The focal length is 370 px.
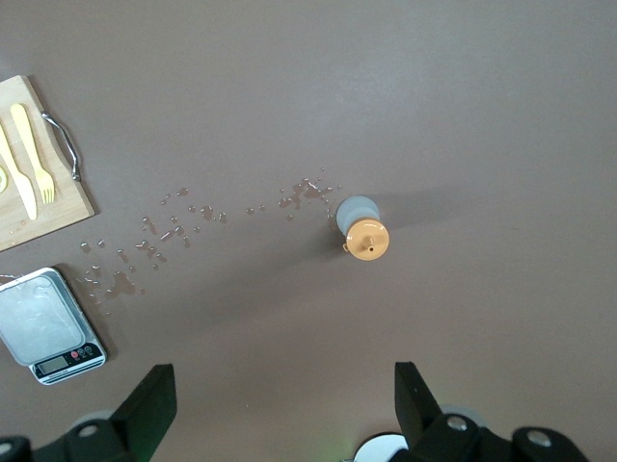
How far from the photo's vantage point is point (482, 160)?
0.590 m

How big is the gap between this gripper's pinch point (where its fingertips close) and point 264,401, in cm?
61.0

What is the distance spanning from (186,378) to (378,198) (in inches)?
19.26

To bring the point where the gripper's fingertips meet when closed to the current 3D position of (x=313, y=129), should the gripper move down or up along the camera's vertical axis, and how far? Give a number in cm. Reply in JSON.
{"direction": "up", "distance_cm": 22.3}

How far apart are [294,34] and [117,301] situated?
549 mm

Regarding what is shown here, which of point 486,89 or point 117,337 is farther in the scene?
point 117,337

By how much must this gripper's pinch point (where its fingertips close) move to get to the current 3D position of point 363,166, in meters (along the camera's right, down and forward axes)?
(0.096, -0.167, 0.436)

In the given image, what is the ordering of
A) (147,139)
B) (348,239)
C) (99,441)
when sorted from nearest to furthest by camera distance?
(99,441) < (348,239) < (147,139)

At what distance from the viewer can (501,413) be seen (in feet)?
2.268

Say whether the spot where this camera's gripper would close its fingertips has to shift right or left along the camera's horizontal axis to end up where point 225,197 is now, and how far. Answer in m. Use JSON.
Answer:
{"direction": "left", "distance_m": 0.132}

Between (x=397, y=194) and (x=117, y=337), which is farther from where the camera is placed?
(x=117, y=337)

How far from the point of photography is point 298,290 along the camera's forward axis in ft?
2.141

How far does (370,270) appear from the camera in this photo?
2.096ft

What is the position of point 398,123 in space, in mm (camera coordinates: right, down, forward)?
(138, -171, 583)

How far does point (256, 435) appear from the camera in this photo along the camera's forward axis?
2.382 ft

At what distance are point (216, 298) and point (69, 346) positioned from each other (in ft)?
0.897

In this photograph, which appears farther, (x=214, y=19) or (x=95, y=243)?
(x=95, y=243)

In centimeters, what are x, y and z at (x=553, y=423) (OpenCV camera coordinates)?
(45.5, 35.9, 69.2)

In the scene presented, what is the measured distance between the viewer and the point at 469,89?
567 mm

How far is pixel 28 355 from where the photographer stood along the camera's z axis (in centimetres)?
66.1

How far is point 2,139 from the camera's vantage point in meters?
0.595

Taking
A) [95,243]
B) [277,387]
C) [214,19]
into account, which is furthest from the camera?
[277,387]

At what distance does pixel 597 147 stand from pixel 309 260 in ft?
1.603

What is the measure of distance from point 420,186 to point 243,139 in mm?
296

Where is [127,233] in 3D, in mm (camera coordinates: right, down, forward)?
(-317, 1, 643)

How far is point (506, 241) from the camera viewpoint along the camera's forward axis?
0.617 m

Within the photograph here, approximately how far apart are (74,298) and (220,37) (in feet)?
1.712
